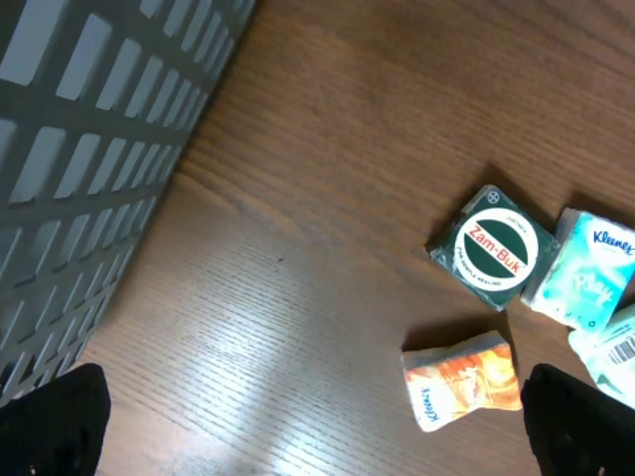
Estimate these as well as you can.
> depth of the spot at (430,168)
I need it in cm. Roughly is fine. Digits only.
31
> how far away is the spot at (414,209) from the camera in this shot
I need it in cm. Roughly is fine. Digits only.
31
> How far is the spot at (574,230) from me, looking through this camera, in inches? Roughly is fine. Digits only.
11
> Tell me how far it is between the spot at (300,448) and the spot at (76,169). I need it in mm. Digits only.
272
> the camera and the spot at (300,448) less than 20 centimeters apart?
no
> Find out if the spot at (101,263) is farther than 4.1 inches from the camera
yes
